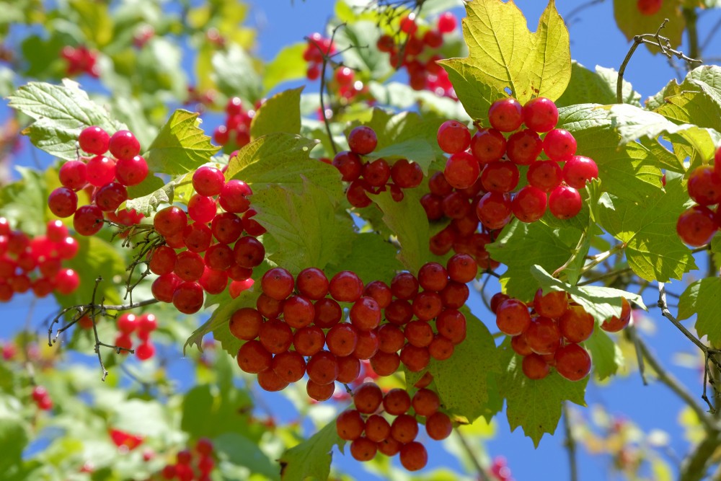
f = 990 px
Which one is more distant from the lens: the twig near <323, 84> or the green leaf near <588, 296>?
The twig

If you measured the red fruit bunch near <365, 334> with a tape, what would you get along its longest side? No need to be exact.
7cm

